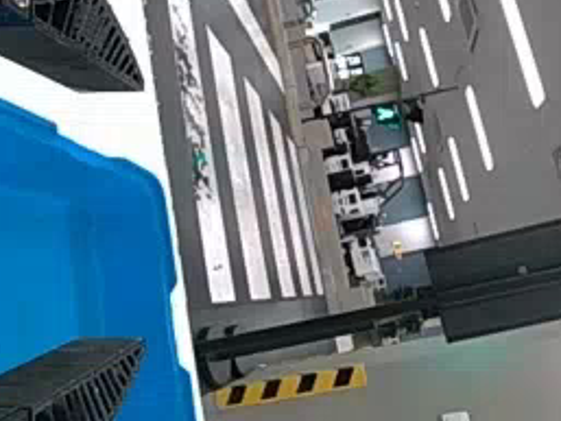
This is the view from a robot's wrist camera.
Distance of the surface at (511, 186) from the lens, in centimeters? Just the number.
558.3
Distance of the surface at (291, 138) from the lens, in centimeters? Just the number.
693.0
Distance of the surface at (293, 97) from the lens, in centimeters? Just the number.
724.5
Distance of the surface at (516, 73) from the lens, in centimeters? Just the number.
462.5
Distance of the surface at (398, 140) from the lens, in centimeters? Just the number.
815.1
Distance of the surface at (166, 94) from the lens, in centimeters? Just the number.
277.8
